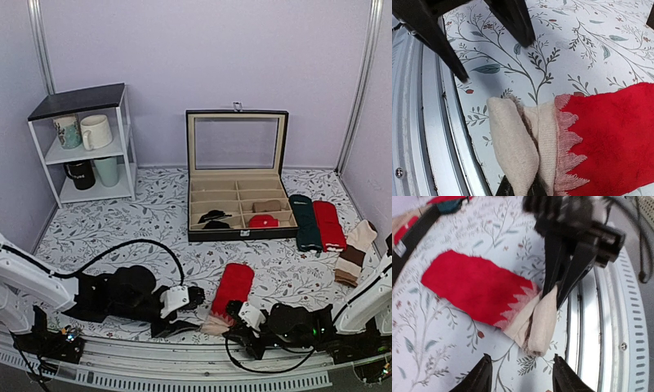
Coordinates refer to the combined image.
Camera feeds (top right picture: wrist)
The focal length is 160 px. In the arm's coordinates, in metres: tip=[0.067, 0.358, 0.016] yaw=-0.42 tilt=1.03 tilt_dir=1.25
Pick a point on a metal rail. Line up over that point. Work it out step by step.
Metal rail: pixel (416, 142)
Going straight down, the gripper lands at: (521, 180)
Error right in the picture: about -0.100 m
Error up in the picture: about 0.029 m
Picture right, in the arm's axes = (cos(yaw), sin(yaw)) = (cos(-0.42), sin(-0.42)) = (0.913, -0.408)
Picture up, in the arm's axes = (-sin(yaw), cos(yaw)) = (0.408, 0.913)
Move = error right * picture right + error up * picture up = -0.100 * (0.913, -0.408) + 0.029 * (0.408, 0.913) = (-0.079, 0.067) m
Target = tip + move = (0.067, 0.358) + (-0.079, 0.067) = (-0.012, 0.425) m
Length of the move = sqrt((-0.079)^2 + 0.067^2) = 0.104 m
Lined up to begin with (within 0.02 m)? 0.104 >= 0.02, so no
